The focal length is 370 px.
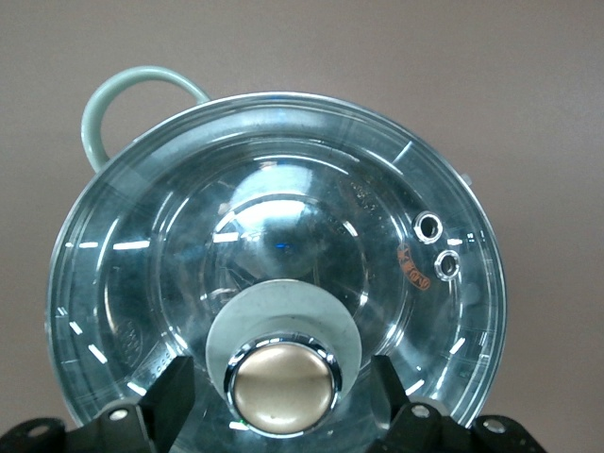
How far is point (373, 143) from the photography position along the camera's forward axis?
7.57 inches

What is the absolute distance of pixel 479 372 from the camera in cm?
20.5

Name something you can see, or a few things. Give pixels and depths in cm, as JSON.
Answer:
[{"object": "round knob", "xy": [284, 387], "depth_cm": 13.9}]

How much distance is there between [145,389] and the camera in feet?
0.741

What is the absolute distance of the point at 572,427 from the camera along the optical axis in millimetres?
368

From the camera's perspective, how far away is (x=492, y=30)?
0.310 metres

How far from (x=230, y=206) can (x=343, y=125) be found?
93mm

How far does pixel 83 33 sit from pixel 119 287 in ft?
0.714

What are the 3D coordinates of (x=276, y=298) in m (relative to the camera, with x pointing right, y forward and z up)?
(-0.013, 0.159, -0.030)

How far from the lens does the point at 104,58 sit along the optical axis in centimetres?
29.5

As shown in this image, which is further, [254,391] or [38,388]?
[38,388]

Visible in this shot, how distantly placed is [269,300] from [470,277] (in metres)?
0.115

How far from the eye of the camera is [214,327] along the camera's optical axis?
0.160 m

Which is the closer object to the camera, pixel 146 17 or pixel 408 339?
pixel 408 339

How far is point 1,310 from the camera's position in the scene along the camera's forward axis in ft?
1.047

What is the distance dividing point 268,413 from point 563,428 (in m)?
0.382

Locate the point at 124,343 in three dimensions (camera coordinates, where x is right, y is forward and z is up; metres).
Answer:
(-0.110, 0.220, -0.069)

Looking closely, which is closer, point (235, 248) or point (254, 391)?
point (254, 391)
